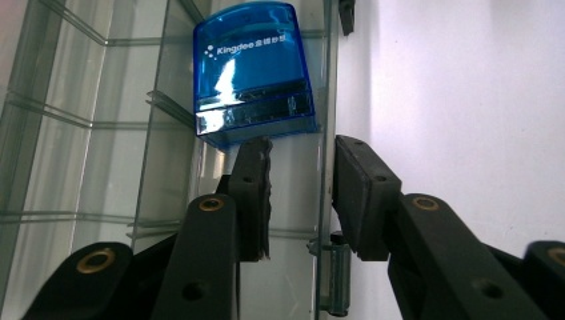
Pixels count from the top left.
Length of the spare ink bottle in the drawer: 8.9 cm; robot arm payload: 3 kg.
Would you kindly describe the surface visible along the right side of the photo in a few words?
A plain white surface
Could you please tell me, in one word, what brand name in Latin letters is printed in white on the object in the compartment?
Kingdee
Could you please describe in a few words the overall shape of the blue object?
Boxy with a rounded top
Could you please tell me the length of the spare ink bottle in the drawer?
8.9 cm
How far back from the lens is pixel [343, 38]? Use millimeters.
142 millimetres.
